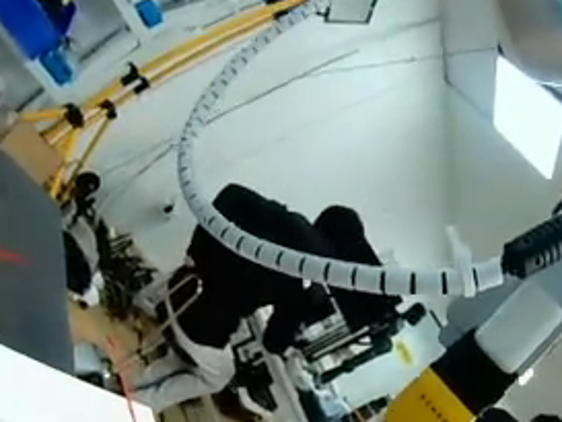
farther from lens, the spot at pixel (268,385) or the spot at pixel (540,287): spot at pixel (268,385)
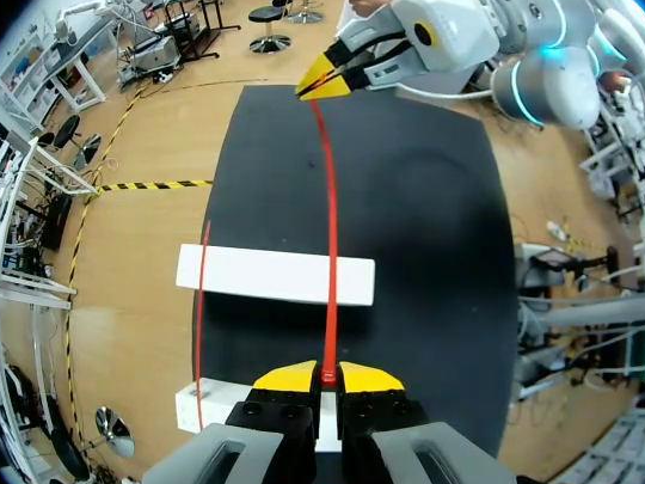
farther from lens, the white block @ (275,275) or the spot at pixel (369,169): spot at pixel (369,169)
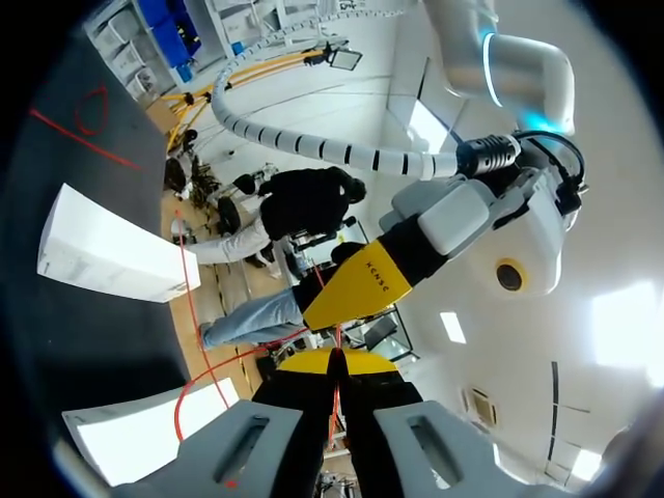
farther from lens, the spot at pixel (241,213) or the spot at pixel (359,119): spot at pixel (241,213)
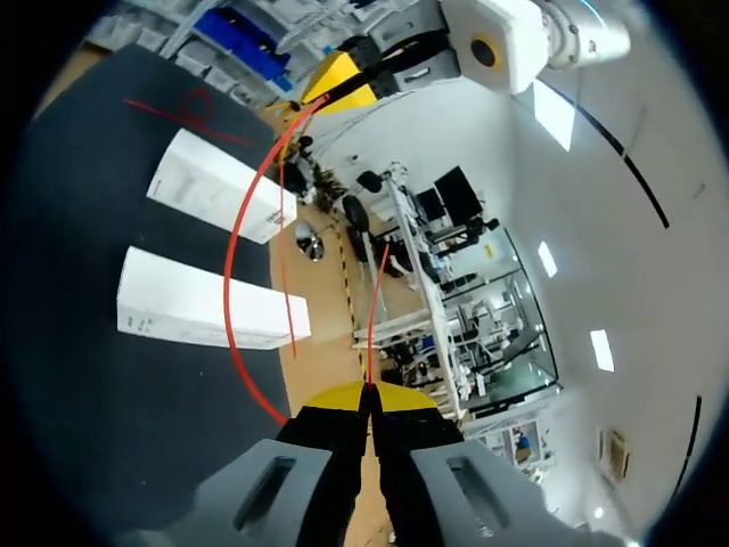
farther from lens, the spot at pixel (320,121) or the spot at pixel (379,86): spot at pixel (320,121)
